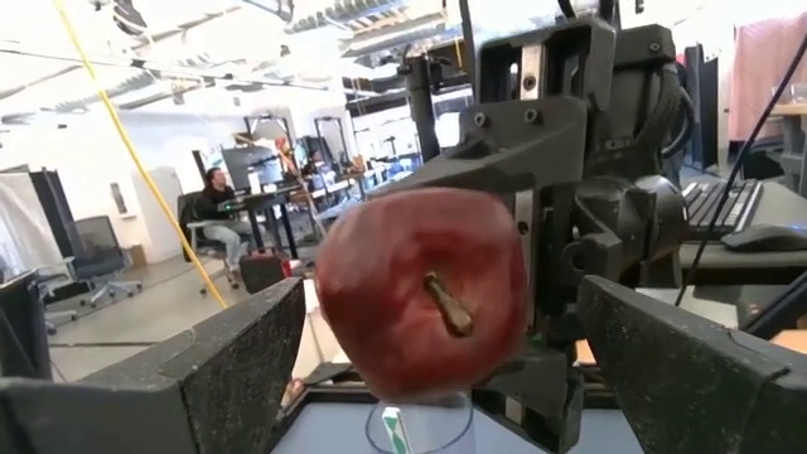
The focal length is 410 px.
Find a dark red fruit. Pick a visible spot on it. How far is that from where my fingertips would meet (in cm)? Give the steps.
Where the fingertips would meet: at (444, 302), depth ≈ 11.0 cm
Dark red fruit: at (423, 293), depth ≈ 10.0 cm
Ahead = object depth - fingertip depth = 10.0 - 11.0 = -1.0 cm
Right of the fingertips ≈ -0.6 cm
Down from the fingertips ≈ -0.4 cm
Straight-line distance = √(ahead² + right² + down²) = √((-1.0)² + (-0.6)² + (-0.4)²) = 1.2 cm
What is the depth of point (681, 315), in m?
0.079
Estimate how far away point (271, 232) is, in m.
4.226
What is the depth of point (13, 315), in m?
1.489
